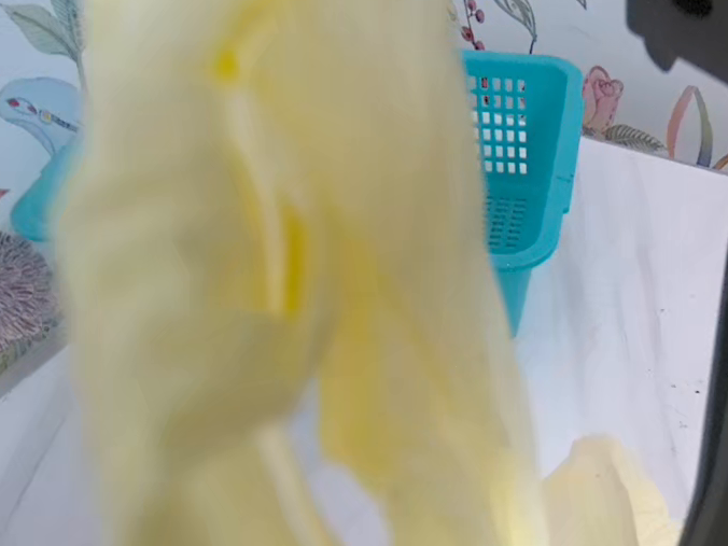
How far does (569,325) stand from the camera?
1.767ft

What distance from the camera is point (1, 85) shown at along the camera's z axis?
62.8 centimetres

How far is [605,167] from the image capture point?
68.1 centimetres

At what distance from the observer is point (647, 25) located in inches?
3.21

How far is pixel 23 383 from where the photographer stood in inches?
23.57

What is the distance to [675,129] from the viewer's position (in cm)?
72.6

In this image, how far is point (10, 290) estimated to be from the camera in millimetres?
647

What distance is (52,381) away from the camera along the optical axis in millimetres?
592

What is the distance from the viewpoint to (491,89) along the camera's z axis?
648 mm
